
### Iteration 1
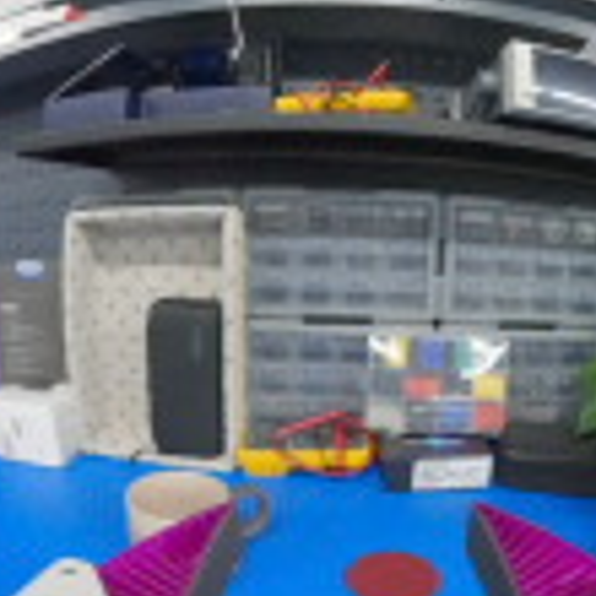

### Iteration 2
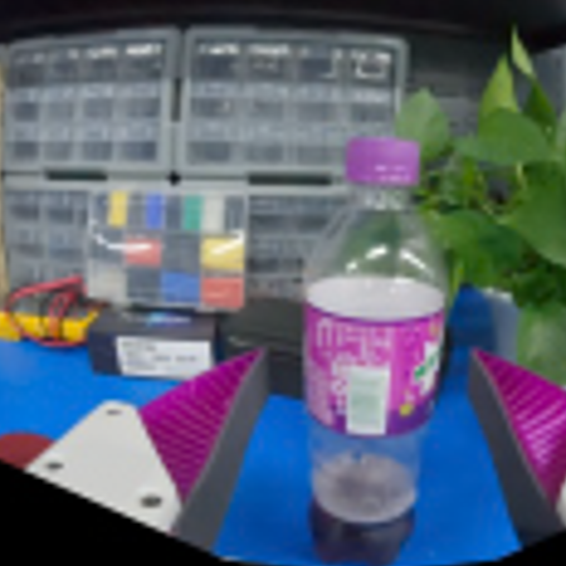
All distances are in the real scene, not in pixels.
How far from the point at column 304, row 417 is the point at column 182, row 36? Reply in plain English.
About 440 mm apart.

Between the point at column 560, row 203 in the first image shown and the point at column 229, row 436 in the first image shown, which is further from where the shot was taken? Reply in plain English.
The point at column 560, row 203 in the first image shown is the farther one.

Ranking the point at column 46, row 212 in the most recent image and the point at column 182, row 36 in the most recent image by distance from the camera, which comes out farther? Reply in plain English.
The point at column 46, row 212 in the most recent image is the farther one.

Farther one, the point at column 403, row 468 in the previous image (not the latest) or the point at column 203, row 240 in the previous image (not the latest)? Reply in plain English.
The more distant is the point at column 203, row 240 in the previous image (not the latest).

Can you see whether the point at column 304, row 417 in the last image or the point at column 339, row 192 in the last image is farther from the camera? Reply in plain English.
The point at column 339, row 192 in the last image is deeper.

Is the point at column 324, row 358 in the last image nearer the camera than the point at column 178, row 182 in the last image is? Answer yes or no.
Yes

